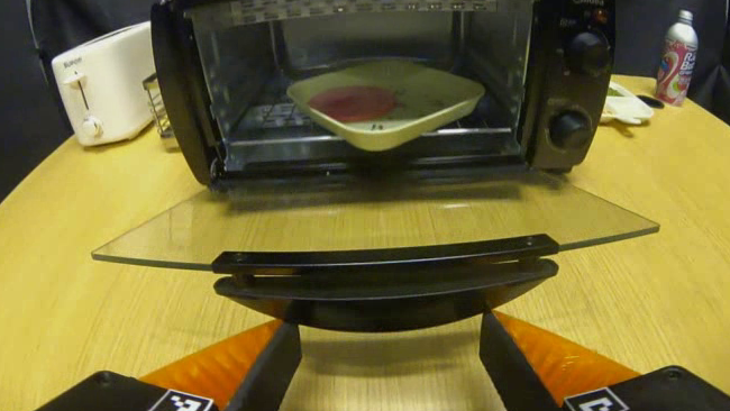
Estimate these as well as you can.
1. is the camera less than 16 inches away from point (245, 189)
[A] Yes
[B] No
A
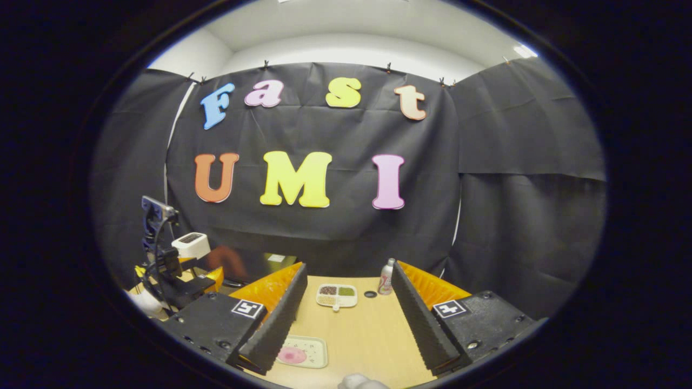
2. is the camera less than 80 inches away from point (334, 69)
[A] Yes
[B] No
A
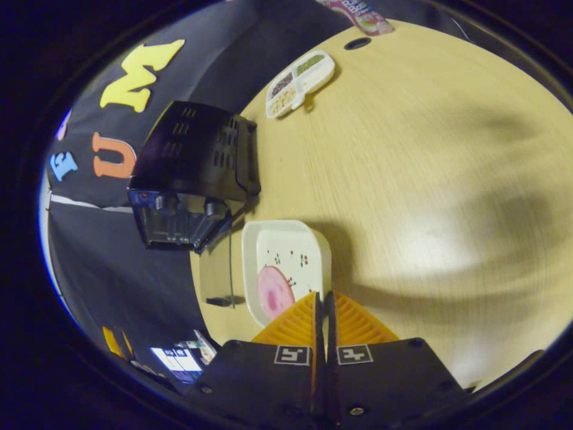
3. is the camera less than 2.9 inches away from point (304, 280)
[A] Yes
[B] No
B
